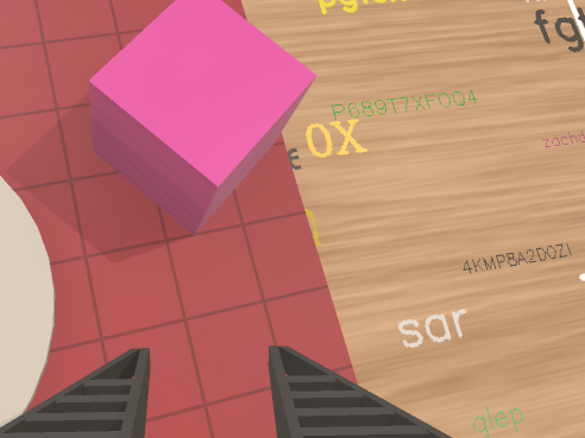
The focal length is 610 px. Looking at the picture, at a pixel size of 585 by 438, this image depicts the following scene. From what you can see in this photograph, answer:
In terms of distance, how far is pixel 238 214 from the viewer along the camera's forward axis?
16.5cm

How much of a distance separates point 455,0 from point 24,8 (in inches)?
5.42

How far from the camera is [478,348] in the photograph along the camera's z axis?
0.571 ft

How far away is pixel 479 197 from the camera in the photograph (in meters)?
0.188

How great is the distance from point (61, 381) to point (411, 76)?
0.135 meters

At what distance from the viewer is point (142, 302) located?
0.151m

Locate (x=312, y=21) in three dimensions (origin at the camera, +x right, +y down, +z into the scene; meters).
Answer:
(0.006, -0.062, 0.191)

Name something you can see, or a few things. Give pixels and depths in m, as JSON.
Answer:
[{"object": "block", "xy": [194, 105], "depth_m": 0.129}]

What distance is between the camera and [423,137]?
0.622 ft

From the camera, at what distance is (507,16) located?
21.3 cm

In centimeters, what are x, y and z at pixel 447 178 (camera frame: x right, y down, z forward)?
(4.5, -1.2, 18.7)

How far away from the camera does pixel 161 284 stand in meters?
0.154

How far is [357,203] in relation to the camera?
0.177 metres
